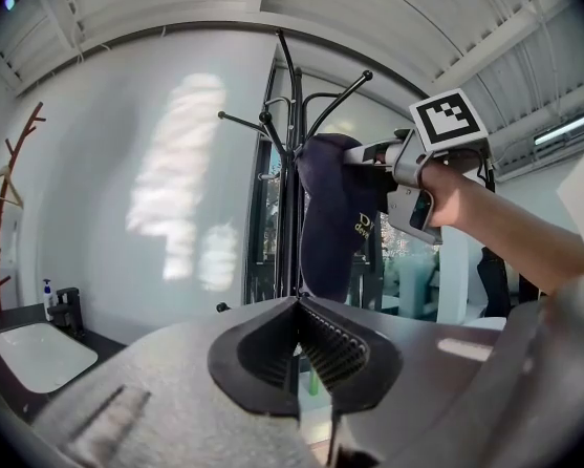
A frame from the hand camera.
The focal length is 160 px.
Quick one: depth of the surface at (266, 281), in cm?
77.5
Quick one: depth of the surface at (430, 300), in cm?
132.6
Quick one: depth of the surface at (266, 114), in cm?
19.9
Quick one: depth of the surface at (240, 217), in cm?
51.9
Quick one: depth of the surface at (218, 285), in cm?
48.1
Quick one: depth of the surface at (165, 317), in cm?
42.0
